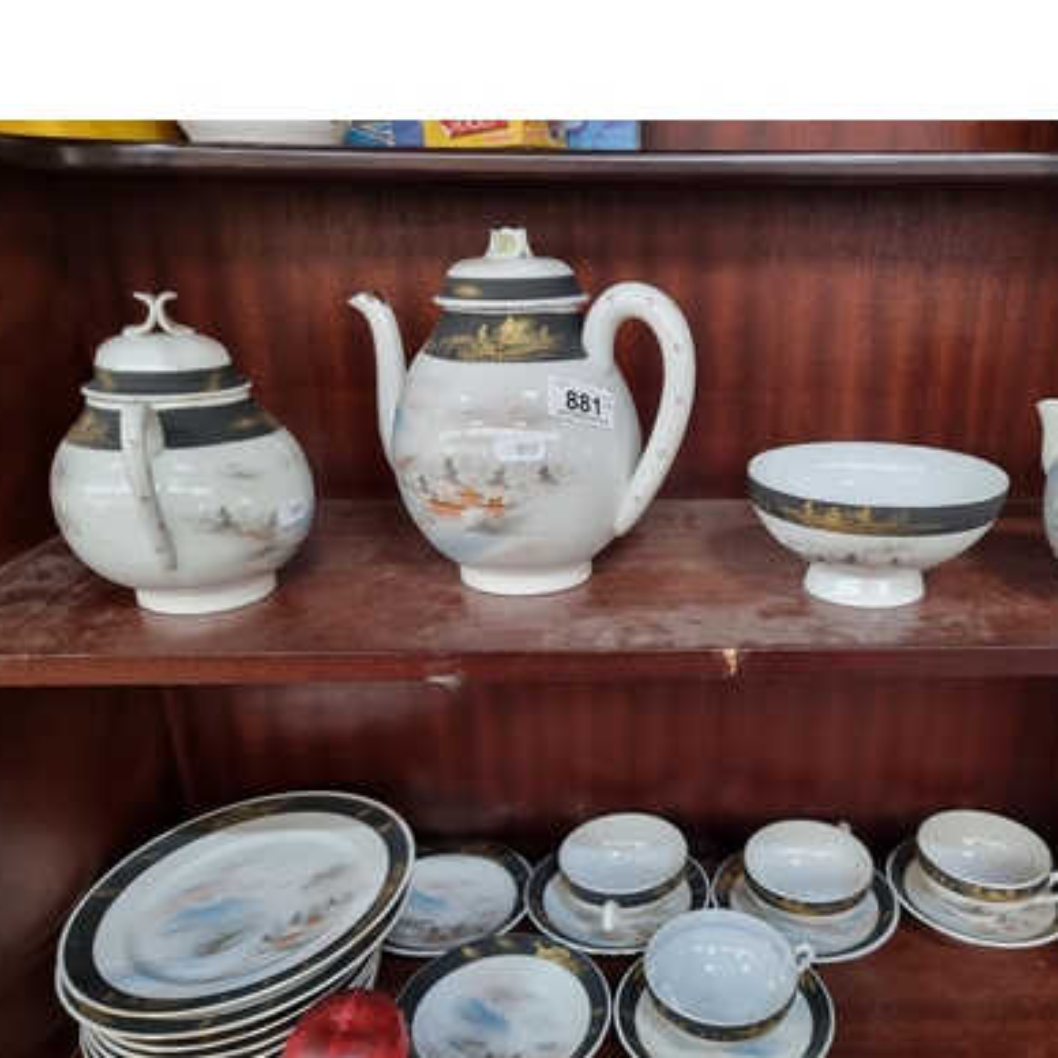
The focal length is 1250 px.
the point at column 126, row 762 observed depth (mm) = 816
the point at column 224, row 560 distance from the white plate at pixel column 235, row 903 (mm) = 278
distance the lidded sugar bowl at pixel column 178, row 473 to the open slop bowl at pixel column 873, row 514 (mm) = 336
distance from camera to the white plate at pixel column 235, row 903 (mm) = 793
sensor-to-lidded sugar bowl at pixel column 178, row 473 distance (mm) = 600
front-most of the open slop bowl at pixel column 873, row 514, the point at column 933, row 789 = open slop bowl at pixel column 873, row 514
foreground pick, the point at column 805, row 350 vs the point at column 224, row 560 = point at column 224, row 560
